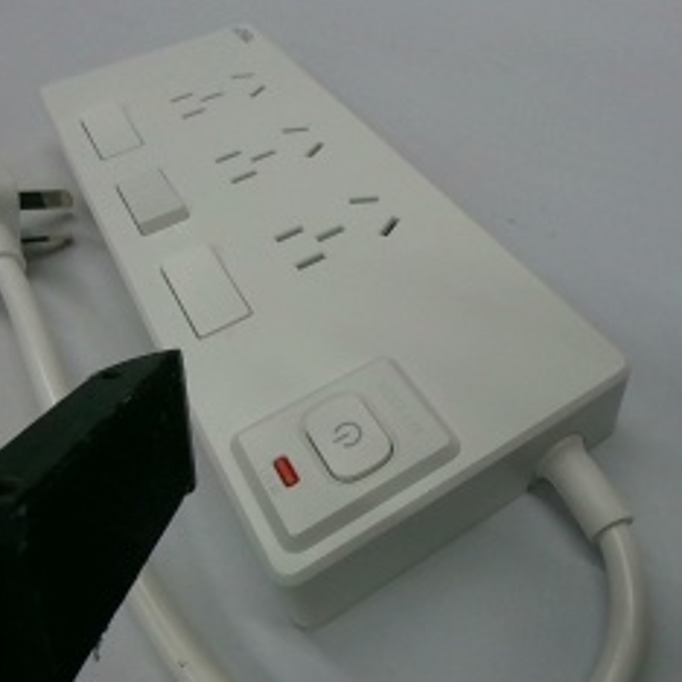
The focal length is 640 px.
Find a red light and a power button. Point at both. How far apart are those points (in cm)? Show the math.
Red light: at (287, 470), depth ≈ 12.1 cm
Power button: at (345, 438), depth ≈ 12.5 cm
Difference in the image plane ≈ 1.2 cm
Depth difference = 12.5 − 12.1 = 0.4 cm
Distance = √(difference in the image plane² + depth difference²) = √(1.2² + 0.4²) = 1.3 cm
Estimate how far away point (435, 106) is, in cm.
24.9
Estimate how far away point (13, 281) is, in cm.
16.6
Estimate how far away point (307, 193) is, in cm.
17.8
